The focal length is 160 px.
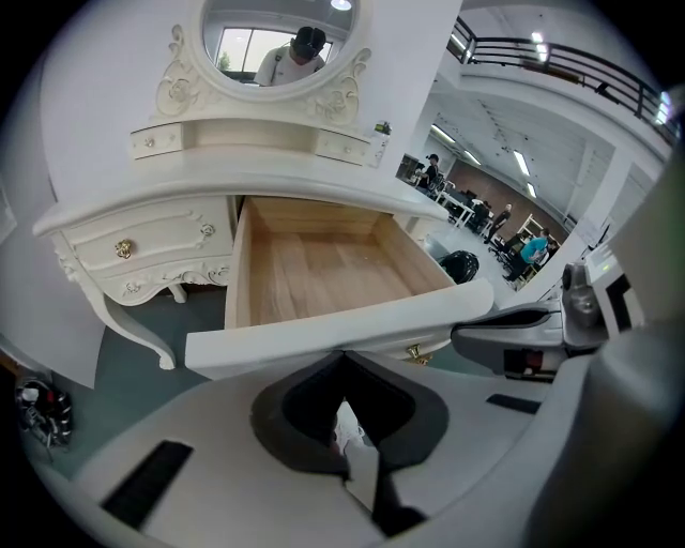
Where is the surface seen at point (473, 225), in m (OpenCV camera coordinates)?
(4.511, -1.735, 4.625)

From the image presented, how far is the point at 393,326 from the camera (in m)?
0.13

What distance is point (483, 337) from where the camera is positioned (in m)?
0.10

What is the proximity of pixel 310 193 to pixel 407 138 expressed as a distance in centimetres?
68.0

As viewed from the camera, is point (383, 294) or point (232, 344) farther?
point (383, 294)

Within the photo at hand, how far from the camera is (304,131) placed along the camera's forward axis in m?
0.41

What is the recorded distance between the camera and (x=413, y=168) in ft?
11.19

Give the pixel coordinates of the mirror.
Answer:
(279, 44)

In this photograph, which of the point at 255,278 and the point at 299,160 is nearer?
the point at 255,278

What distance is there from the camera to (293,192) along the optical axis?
21.0cm

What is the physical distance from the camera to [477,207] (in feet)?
14.04

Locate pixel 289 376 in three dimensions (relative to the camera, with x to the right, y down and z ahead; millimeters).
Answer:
(-27, 51, 71)

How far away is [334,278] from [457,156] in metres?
6.80

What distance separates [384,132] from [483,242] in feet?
20.28

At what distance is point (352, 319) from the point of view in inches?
4.85

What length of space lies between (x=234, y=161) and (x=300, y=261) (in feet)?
0.73

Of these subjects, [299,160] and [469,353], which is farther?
[299,160]

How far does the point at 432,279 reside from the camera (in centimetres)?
27.1
